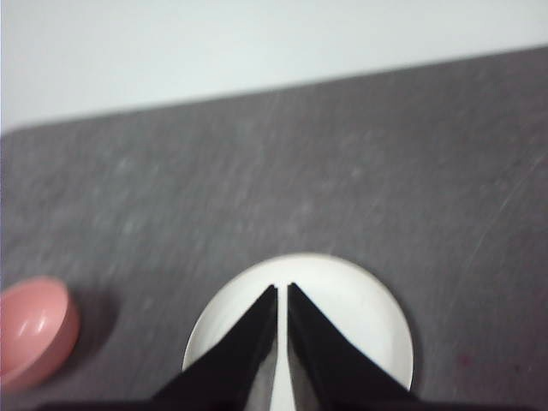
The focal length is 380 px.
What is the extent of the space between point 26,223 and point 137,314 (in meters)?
0.317

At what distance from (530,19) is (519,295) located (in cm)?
48.9

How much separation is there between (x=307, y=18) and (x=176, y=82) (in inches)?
11.39

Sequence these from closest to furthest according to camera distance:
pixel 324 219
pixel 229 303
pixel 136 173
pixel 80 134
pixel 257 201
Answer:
pixel 229 303, pixel 324 219, pixel 257 201, pixel 136 173, pixel 80 134

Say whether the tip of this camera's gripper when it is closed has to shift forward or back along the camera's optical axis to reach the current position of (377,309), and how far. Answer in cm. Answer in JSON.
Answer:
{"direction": "forward", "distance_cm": 23.2}

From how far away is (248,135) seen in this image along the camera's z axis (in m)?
0.648

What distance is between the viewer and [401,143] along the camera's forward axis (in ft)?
1.765

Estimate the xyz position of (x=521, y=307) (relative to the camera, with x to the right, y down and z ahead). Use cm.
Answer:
(21.2, 9.1, 34.1)

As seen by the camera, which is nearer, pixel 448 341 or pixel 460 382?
pixel 460 382

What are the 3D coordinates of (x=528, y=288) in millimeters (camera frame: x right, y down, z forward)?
(225, 76, 352)

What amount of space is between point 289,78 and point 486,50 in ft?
1.113

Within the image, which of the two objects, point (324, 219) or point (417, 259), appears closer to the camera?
point (417, 259)

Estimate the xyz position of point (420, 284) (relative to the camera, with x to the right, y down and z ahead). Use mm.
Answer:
(137, 79, 380)

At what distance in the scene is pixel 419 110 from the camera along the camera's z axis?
23.06 inches

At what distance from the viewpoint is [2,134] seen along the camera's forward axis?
2.968 ft

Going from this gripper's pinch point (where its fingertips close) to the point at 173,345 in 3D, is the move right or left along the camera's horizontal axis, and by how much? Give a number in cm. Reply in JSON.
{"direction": "left", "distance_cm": 11.1}

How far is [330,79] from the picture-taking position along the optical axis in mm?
724

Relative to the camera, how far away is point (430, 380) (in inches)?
12.48

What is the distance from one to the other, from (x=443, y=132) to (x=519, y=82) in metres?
0.158

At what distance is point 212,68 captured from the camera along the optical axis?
743mm

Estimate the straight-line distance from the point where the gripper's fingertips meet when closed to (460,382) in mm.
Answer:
261

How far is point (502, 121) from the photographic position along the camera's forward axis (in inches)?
20.50

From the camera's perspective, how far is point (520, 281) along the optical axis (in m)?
0.358

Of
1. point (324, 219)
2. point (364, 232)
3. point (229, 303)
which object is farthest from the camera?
point (324, 219)

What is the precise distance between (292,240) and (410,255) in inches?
5.28

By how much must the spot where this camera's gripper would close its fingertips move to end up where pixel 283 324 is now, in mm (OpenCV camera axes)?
(2, 89, 256)

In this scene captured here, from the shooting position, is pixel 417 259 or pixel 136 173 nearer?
pixel 417 259
